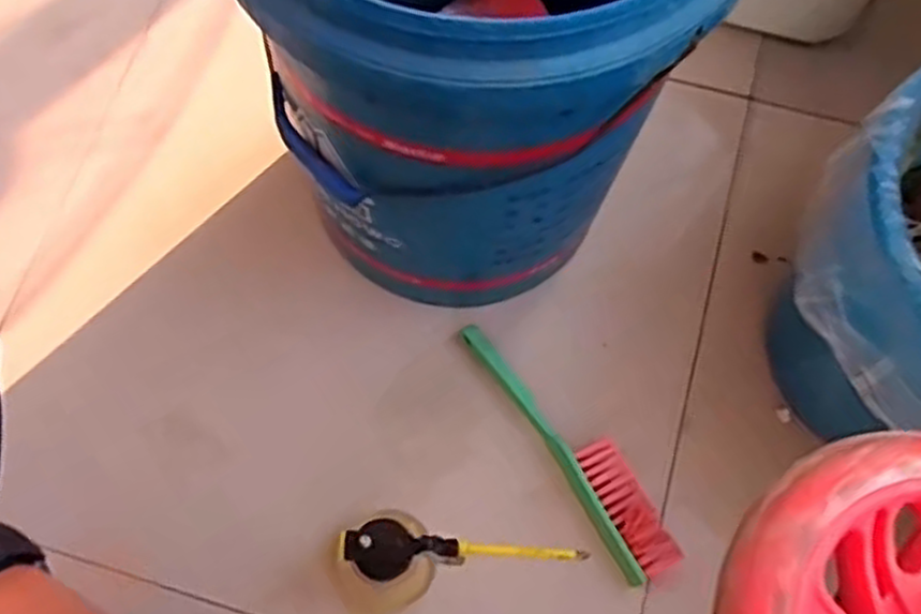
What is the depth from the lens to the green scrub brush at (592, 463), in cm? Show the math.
Opposite edges: (476, 326), (652, 581)
Actual size across the view ≈ 26.0 cm
Apparent size = √((652 − 476)² + (581 − 326)²) = 310 px
Focal length ≈ 810 px
Depth = focal length × actual size ÷ apparent size = 810 × 26.0 ÷ 310 = 67.9 cm
